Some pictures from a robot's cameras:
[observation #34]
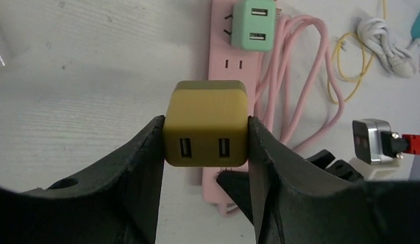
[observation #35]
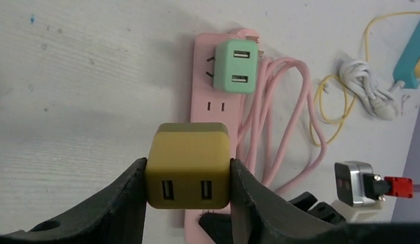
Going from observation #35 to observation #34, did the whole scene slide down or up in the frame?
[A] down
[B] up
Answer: [B] up
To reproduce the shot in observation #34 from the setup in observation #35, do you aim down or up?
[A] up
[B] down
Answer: [B] down
